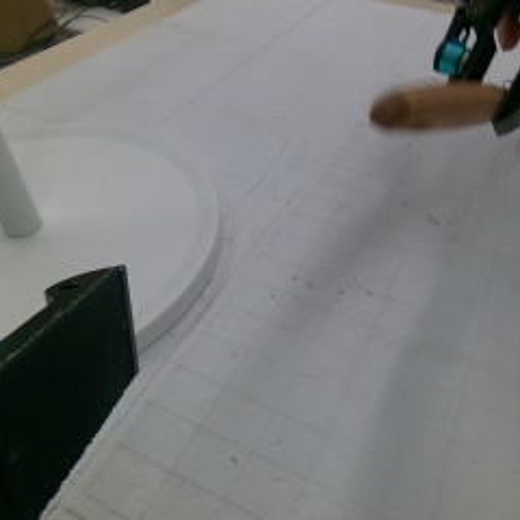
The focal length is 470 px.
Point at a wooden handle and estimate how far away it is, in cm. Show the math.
Position in the image: (460, 102)
Opposite edges: (435, 84), (439, 125)
Size in pixels = √((439 − 435)² + (125 − 84)²) = 41 px
True size ≈ 1.8 cm
Distance = focal length × true size / size in pixels = 470 × 1.8 / 41 = 20.6 cm
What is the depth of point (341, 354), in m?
0.217
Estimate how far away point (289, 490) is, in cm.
17.3
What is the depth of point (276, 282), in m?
0.246
